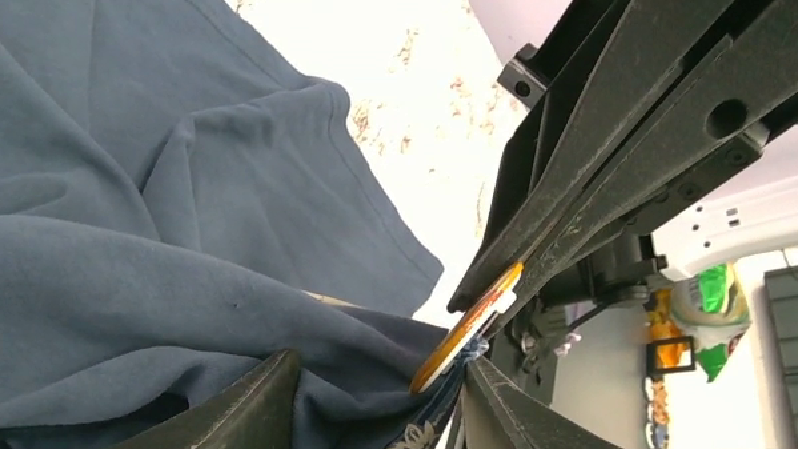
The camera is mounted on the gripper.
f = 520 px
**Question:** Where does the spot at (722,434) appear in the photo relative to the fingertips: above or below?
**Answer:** below

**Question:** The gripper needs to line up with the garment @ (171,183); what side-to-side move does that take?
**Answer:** left: 0.098 m

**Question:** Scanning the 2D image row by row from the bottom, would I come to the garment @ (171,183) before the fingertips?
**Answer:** no

